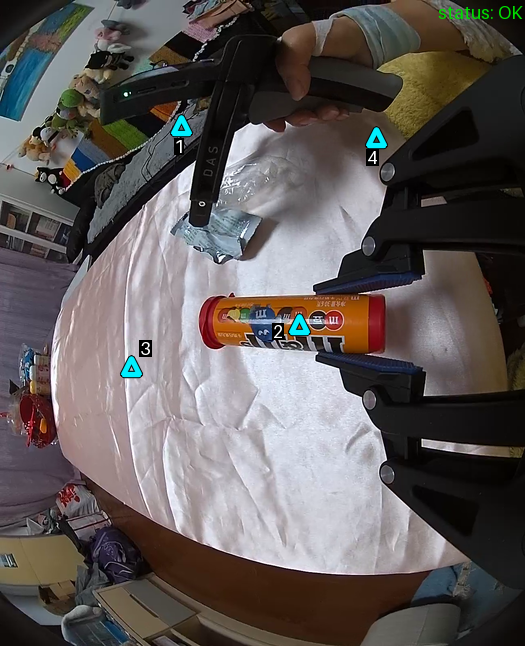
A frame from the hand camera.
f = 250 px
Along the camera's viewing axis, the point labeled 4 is 17 centimeters out.
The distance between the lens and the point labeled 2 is 11 centimeters.
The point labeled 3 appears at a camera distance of 31 centimeters.
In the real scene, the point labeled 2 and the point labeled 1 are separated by 118 centimeters, point to point.
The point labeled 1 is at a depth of 81 centimeters.
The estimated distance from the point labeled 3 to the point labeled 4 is 40 centimeters.
